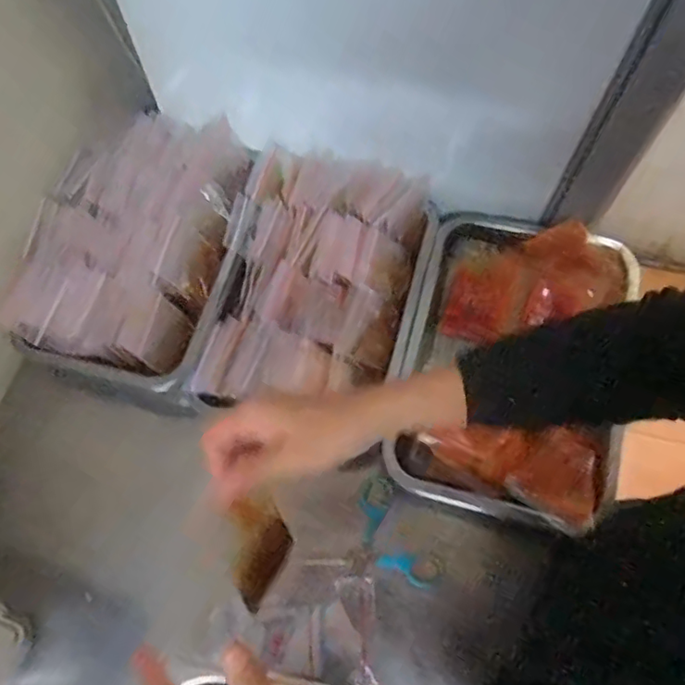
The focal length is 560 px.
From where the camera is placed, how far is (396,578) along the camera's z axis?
0.54m

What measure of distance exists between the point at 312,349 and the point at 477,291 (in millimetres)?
194

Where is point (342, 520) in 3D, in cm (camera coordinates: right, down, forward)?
(-0.1, 17.7, 55.6)

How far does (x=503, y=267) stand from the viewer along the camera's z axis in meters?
0.61

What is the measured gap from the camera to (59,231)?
583mm

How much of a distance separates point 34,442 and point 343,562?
365 millimetres

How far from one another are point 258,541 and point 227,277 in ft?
0.99

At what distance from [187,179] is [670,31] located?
473mm

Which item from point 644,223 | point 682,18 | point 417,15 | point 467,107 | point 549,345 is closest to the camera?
point 549,345

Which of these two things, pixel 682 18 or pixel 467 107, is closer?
pixel 682 18

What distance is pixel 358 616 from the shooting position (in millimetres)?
513

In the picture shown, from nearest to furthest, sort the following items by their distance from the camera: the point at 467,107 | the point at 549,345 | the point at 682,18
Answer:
1. the point at 549,345
2. the point at 682,18
3. the point at 467,107

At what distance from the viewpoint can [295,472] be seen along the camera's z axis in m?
0.35

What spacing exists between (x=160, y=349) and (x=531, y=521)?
1.277ft

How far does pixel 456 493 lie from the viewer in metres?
0.52

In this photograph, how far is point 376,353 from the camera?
0.57m

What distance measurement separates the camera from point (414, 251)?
0.62 m

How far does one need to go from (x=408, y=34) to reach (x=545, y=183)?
218 mm

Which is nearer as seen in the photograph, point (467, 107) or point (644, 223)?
point (467, 107)

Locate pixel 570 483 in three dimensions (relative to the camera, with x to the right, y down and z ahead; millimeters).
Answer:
(203, 126, 505)

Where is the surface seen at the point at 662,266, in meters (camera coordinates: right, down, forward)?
(0.829, -0.198, 1.486)

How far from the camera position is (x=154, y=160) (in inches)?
24.71

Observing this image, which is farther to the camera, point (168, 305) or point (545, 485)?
point (168, 305)
